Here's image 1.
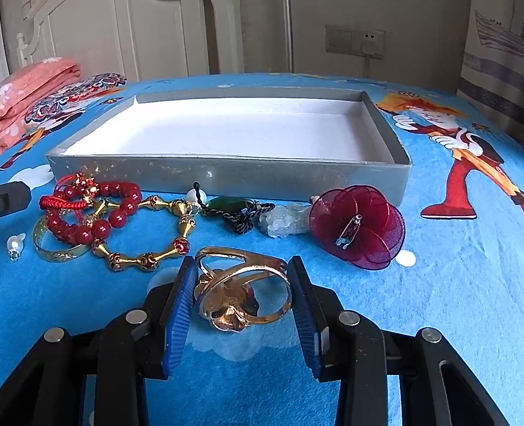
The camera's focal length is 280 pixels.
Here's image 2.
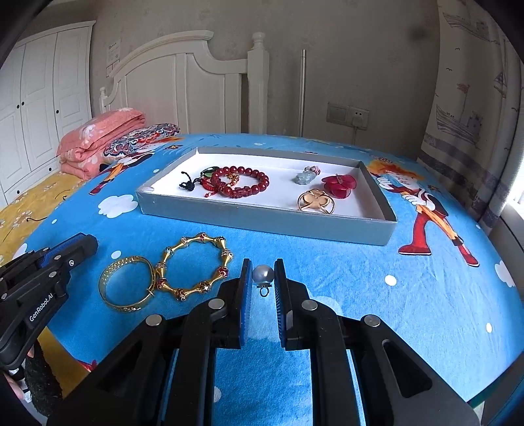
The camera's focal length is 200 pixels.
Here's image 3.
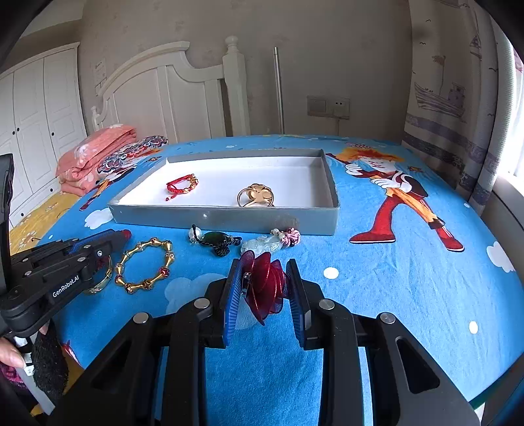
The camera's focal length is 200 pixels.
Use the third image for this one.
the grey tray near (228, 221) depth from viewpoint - 0.196 m
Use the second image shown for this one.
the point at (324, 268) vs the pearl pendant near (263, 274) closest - The pearl pendant near (263, 274)
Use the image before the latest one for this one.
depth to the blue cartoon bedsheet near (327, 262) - 0.171 m
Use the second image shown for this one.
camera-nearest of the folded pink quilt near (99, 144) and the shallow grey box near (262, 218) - The shallow grey box
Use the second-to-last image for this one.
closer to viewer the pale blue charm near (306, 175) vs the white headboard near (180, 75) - The pale blue charm
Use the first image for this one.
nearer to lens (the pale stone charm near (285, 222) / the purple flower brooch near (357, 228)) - The purple flower brooch
